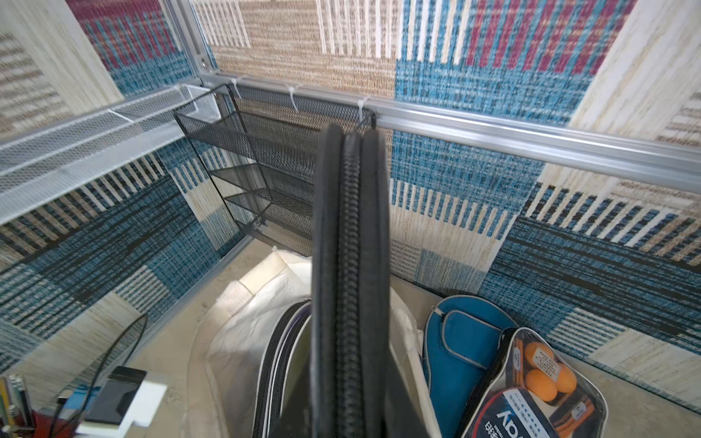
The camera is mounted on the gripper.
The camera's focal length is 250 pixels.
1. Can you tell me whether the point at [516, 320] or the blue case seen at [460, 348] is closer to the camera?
The blue case seen at [460, 348].
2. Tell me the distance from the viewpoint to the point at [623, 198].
11.9 inches.
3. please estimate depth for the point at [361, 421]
2.8 inches.
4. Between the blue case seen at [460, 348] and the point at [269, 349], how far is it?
13.1 inches.
